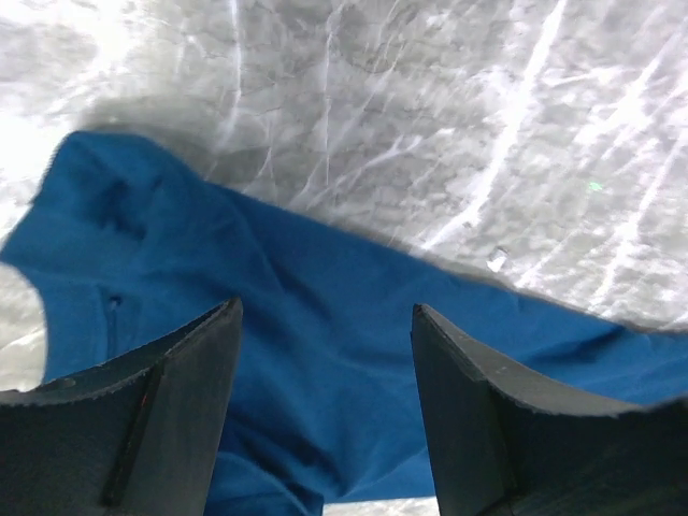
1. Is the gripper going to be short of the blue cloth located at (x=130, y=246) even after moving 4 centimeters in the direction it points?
No.
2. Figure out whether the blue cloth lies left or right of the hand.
Left.
